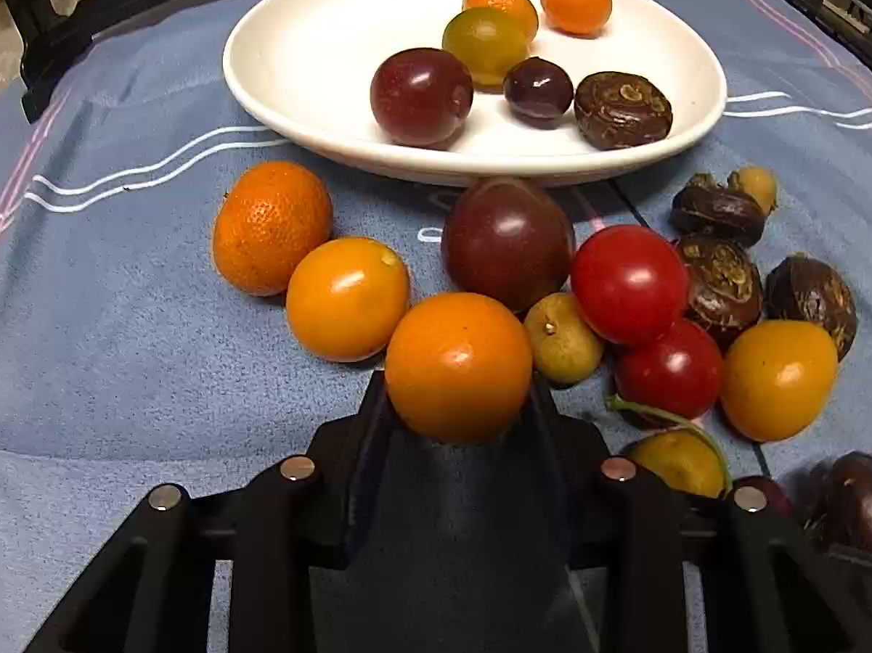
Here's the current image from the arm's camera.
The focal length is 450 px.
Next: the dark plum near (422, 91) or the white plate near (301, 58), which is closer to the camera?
The dark plum
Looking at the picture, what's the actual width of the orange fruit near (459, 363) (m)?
Approximately 0.035 meters
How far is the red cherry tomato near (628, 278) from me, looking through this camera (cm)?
Approximately 9.7 centimeters
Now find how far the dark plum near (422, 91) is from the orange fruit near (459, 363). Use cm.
Approximately 9.7 centimeters
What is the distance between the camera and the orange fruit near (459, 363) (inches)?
Approximately 3.9 inches
